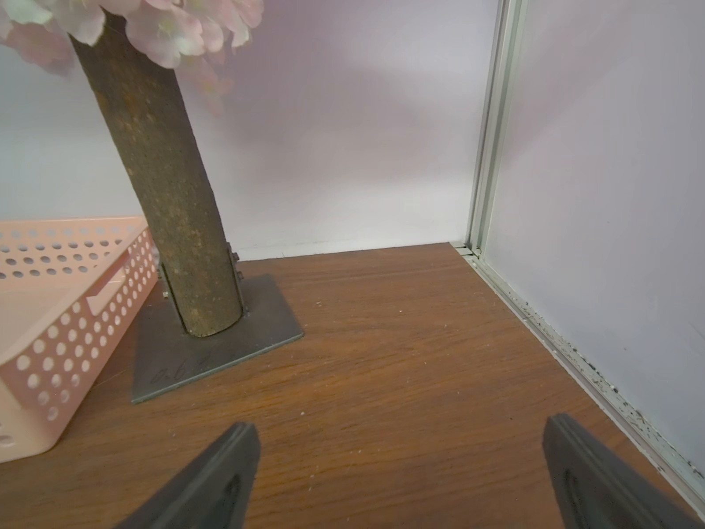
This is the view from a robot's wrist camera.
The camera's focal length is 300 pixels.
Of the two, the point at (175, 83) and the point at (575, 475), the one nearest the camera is the point at (575, 475).
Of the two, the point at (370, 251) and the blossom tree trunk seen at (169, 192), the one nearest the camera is the blossom tree trunk seen at (169, 192).
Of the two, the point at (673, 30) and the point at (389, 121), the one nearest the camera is the point at (673, 30).
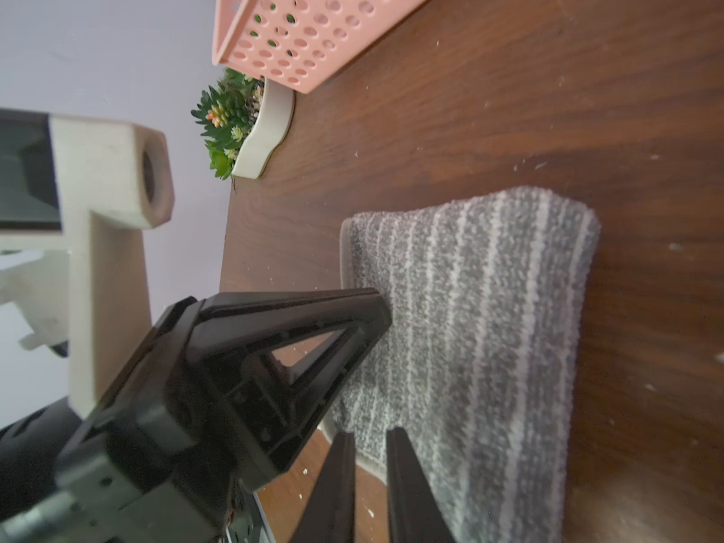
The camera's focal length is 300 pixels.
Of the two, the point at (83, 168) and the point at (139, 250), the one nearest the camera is the point at (83, 168).
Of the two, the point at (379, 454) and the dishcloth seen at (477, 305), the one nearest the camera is the dishcloth seen at (477, 305).
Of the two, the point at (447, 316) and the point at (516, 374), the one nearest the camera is the point at (516, 374).
